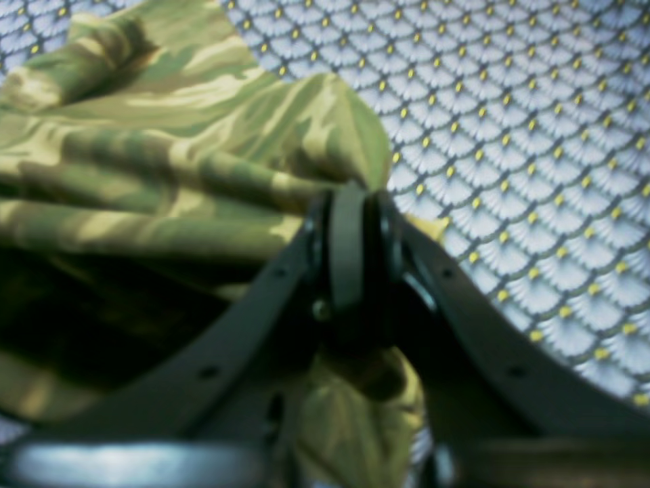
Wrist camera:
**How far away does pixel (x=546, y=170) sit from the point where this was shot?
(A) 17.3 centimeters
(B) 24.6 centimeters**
(B)

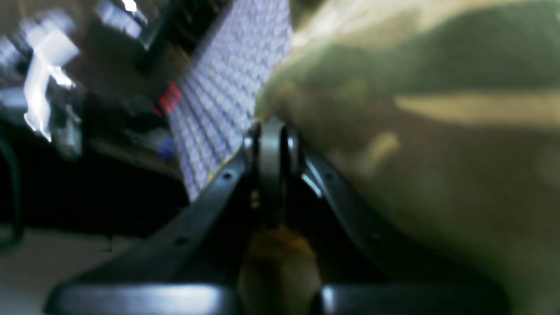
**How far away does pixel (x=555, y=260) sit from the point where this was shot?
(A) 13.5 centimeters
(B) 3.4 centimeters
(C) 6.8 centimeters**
(C)

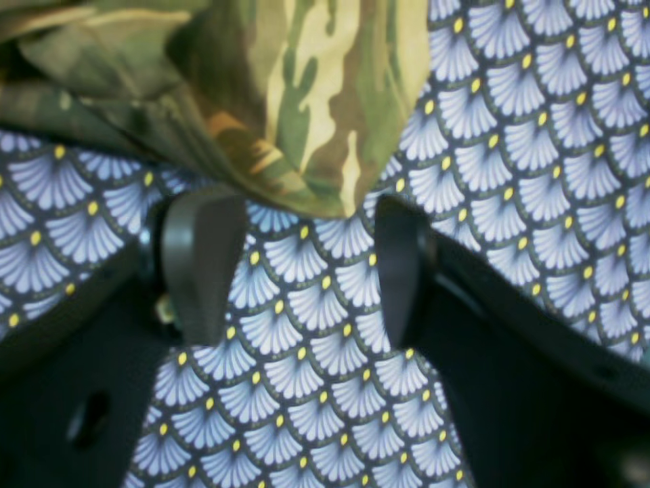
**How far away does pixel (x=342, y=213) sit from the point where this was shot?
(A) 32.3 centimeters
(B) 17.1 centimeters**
(B)

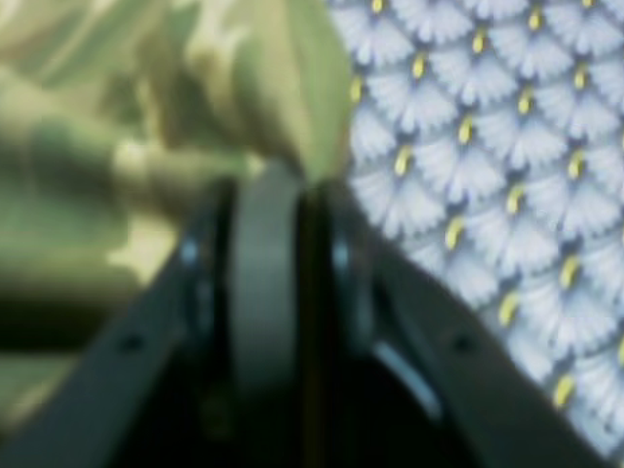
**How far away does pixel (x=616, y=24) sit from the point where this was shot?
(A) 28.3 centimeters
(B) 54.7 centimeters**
(A)

